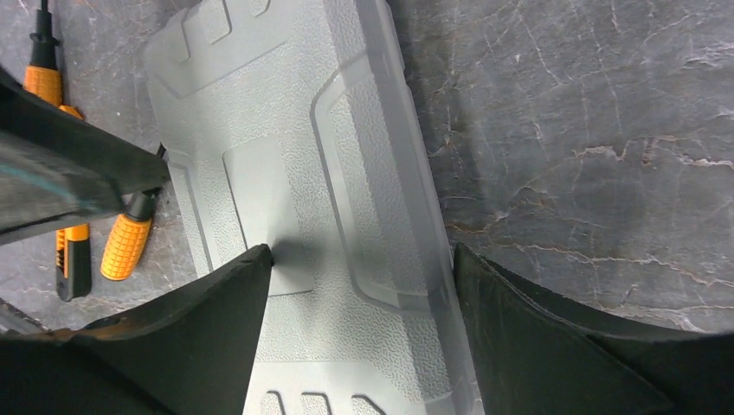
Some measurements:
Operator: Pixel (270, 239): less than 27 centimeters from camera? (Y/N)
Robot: Y
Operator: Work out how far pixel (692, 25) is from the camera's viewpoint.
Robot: 12.1 centimeters
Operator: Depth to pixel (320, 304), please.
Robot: 14.3 centimeters
